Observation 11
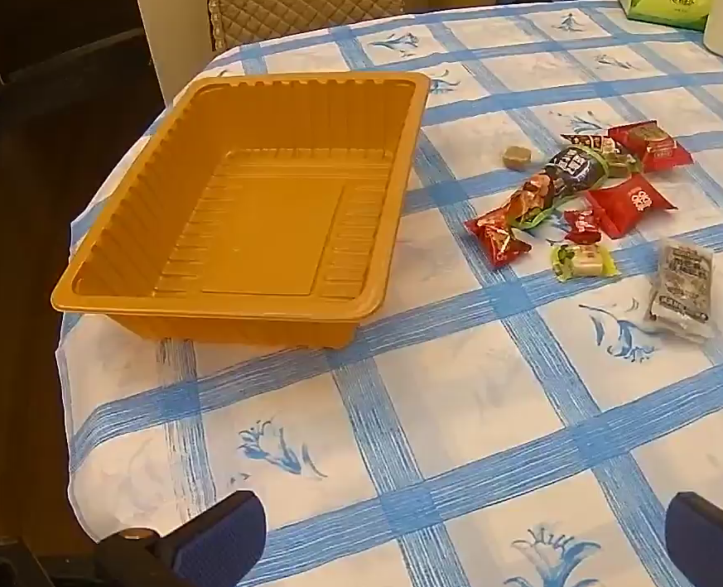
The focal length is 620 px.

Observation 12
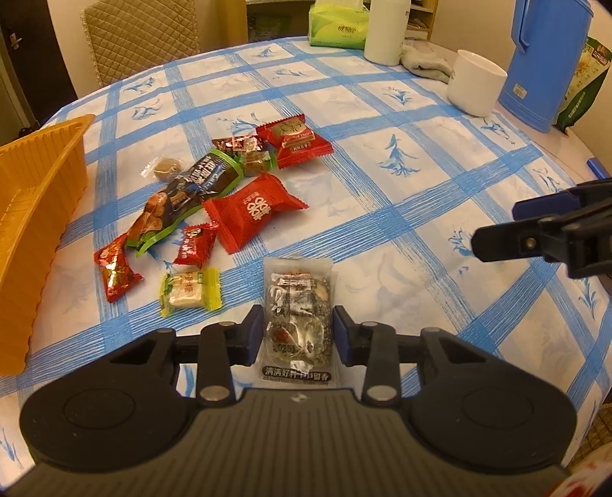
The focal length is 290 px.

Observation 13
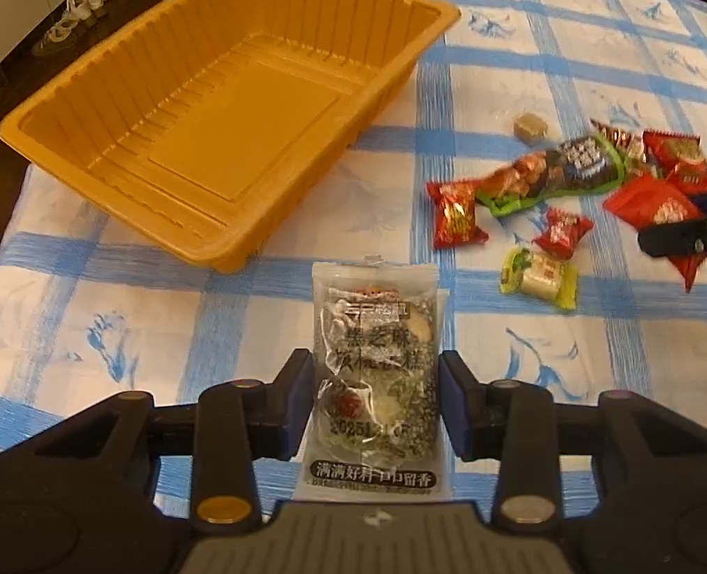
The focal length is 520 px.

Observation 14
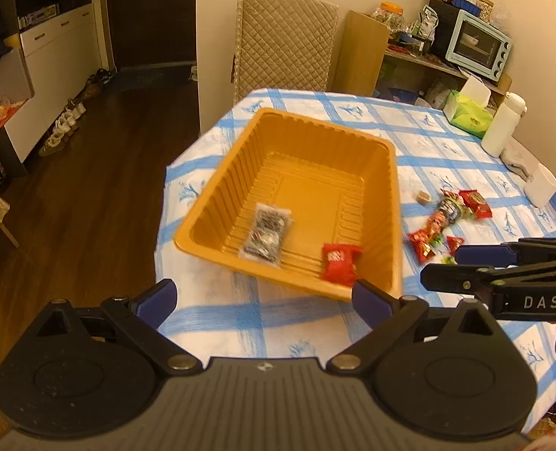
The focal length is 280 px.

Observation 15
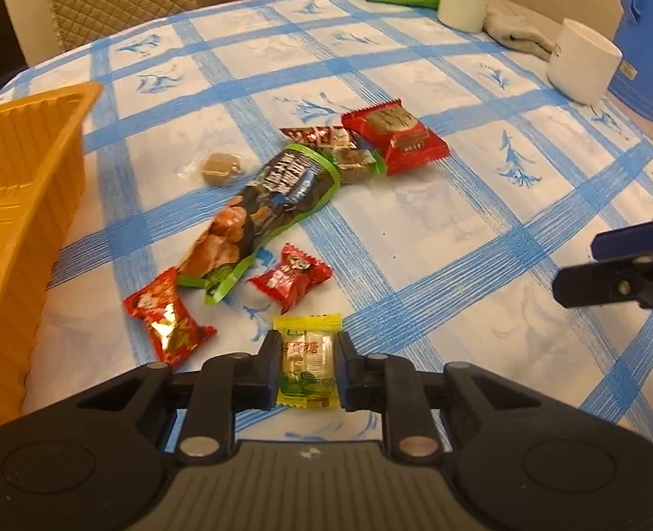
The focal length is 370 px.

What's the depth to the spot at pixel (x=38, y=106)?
0.180m
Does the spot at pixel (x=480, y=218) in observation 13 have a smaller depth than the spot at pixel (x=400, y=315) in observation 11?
Yep
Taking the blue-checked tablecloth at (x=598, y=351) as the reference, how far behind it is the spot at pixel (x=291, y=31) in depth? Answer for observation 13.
0.145m
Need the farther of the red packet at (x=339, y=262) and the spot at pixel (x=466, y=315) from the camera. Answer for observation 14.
The red packet at (x=339, y=262)
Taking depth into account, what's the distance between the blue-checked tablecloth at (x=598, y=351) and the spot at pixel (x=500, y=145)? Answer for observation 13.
0.161m
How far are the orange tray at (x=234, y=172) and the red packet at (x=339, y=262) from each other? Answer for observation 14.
0.158m
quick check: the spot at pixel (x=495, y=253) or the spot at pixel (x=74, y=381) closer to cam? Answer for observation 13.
The spot at pixel (x=74, y=381)
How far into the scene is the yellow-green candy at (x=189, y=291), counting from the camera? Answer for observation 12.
0.168m
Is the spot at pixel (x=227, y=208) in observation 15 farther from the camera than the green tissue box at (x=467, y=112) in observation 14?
Nope
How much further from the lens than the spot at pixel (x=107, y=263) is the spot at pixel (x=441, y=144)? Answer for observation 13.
0.051m
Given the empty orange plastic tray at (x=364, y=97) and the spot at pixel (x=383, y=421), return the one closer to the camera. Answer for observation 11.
The spot at pixel (x=383, y=421)
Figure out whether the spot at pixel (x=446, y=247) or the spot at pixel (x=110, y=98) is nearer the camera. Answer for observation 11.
The spot at pixel (x=446, y=247)
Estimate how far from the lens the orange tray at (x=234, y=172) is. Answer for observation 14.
0.322m
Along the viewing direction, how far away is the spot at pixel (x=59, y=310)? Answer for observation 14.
0.070m
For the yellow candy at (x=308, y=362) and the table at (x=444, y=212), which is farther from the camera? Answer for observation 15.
The table
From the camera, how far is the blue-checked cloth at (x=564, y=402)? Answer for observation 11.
0.338m
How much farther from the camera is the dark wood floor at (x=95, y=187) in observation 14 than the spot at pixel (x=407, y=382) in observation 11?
0.939m
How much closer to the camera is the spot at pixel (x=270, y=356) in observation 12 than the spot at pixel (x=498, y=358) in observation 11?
0.227m
